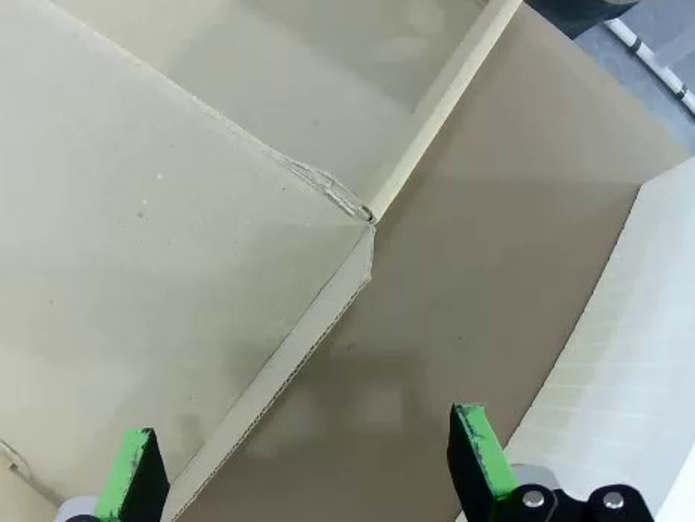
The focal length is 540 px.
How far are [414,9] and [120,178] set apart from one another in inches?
9.12

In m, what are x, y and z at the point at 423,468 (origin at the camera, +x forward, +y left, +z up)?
(0.275, -0.042, -0.111)

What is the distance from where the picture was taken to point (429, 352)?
0.933 ft

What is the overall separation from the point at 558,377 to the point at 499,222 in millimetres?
95

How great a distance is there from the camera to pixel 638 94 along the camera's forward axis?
1.444 metres

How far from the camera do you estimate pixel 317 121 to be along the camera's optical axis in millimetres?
289

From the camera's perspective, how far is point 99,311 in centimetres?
17.9

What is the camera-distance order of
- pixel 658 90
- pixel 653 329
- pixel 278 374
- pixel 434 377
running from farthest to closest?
pixel 658 90 → pixel 434 377 → pixel 653 329 → pixel 278 374

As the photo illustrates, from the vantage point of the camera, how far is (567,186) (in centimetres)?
31.7

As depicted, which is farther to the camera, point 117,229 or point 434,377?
point 434,377

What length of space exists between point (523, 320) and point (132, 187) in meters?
0.225

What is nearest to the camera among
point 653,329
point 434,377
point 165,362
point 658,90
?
point 165,362

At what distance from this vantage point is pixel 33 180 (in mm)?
166

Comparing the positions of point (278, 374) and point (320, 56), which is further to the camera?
point (320, 56)

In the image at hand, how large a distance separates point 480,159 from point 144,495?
0.258 metres

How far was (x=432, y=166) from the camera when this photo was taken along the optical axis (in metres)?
0.300

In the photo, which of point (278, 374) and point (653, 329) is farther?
point (653, 329)

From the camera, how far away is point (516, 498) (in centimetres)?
9.5

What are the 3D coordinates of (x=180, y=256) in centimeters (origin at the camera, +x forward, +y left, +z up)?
(16.6, 5.3, 0.1)

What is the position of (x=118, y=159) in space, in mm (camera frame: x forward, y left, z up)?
(158, 72, 32)

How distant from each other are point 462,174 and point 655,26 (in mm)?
1730

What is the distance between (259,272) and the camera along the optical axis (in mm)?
163

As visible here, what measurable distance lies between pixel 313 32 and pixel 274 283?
0.194 meters
